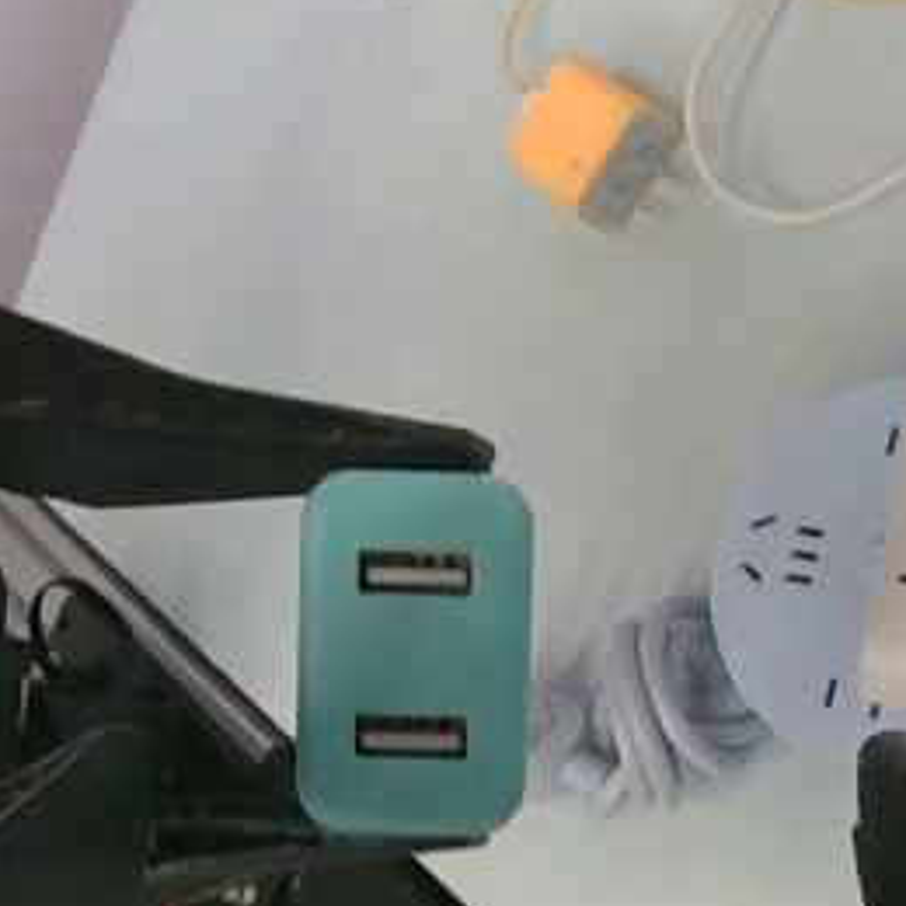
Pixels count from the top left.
**A vertical line starts at the photo's centre and slides sideways. To cross the yellow charger before reaching a side edge, which way should it slide, left or right?**
right

**If one sentence says the yellow charger is not left of centre and another says the yellow charger is not right of centre, which sentence is correct, the second or the first?**
the first

